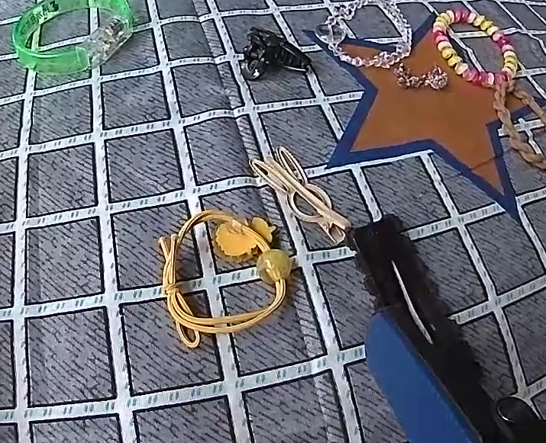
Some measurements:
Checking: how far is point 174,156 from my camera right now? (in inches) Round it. About 8in.
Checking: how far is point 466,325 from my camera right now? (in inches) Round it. About 7in.
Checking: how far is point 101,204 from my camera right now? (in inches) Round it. About 8in.
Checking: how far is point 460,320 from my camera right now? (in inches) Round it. About 7in.
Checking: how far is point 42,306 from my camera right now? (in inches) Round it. About 7in.
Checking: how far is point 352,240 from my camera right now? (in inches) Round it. About 8in.
